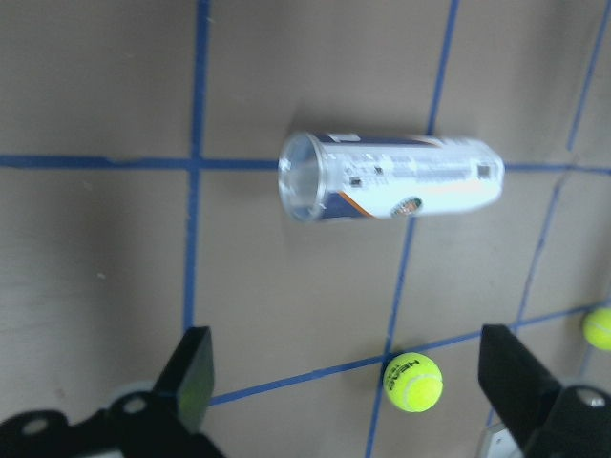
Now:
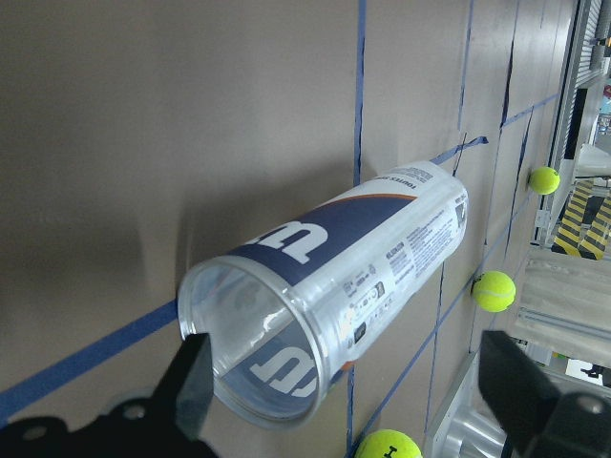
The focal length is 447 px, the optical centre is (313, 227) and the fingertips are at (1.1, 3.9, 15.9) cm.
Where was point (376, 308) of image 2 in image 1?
[373, 180]
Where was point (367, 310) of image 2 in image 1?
[364, 176]
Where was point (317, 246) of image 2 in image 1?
[350, 140]
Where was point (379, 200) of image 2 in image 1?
[410, 140]
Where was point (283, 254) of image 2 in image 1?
[328, 136]
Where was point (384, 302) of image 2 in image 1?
[381, 181]
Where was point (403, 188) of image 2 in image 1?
[436, 142]
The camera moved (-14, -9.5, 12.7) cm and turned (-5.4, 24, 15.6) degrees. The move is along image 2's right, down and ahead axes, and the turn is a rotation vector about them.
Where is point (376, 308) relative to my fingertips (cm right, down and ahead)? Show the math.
Same point in image 1: (373, 180)
Lens distortion: small
Without the rotation = (373, 180) rotated by (5.4, -24, -15.6) degrees = (161, 145)
Shift in x = 161 - 376 = -215 px
Pixels from centre = 161 - 313 = -152 px
Depth = (focal length * move right - pixels from centre * move ahead) / shift = (447 * (-14) - (-152) * 12.7) / (-215) = (-6258 - (-1930.4)) / (-215) = -4327.6 / (-215) = 20.1 cm
Right of the camera = (x - centre x) * depth / focal length = (376 - 313) * 20.1 / 447 = 2.8 cm
Down from the camera = (y - centre y) * depth / focal length = (308 - 227) * 20.1 / 447 = 3.6 cm
From the fingertips = (right, down, depth) - fingertips = (2.8, 3.6, 20.1) - (1.1, 3.9, 15.9) = (1.7, -0.3, 4.2) cm
Would closing now pinch that exact spot? no
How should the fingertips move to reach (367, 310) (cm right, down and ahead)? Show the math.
Same point in image 1: (364, 176)
Lens distortion: small
Without the rotation = (364, 176) rotated by (5.4, -24, -15.6) degrees = (150, 143)
Shift in x = 150 - 367 = -217 px
Pixels from centre = 150 - 313 = -163 px
Depth = (focal length * move right - pixels from centre * move ahead) / shift = (447 * (-14) - (-163) * 12.7) / (-217) = (-6258 - (-2070.1)) / (-217) = -4187.9 / (-217) = 19.3 cm
Right of the camera = (x - centre x) * depth / focal length = (367 - 313) * 19.3 / 447 = 2.3 cm
Down from the camera = (y - centre y) * depth / focal length = (310 - 227) * 19.3 / 447 = 3.6 cm
From the fingertips = (right, down, depth) - fingertips = (2.3, 3.6, 19.3) - (1.1, 3.9, 15.9) = (1.2, -0.3, 3.4) cm
Would closing now pinch that exact spot? no
